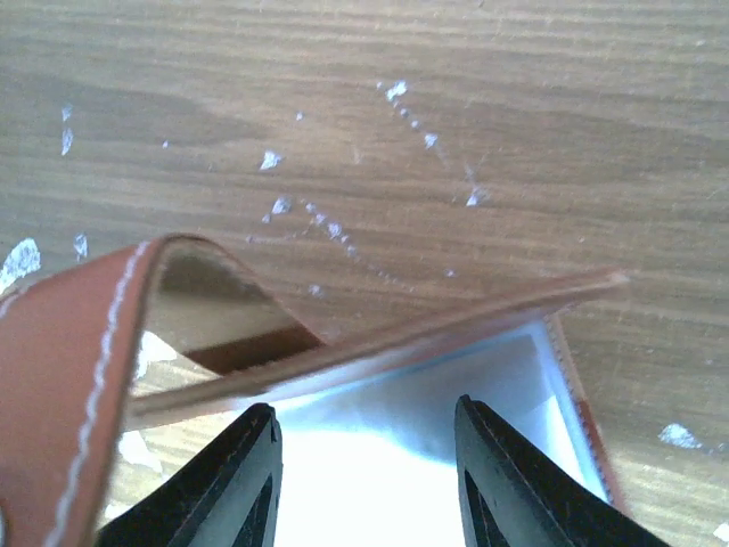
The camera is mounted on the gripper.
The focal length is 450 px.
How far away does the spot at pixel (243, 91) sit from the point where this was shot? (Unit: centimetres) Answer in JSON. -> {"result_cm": 14.5}
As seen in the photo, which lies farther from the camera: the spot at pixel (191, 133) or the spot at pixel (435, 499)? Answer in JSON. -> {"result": "spot at pixel (191, 133)"}
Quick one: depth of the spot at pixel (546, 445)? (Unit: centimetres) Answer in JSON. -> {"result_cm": 12.0}
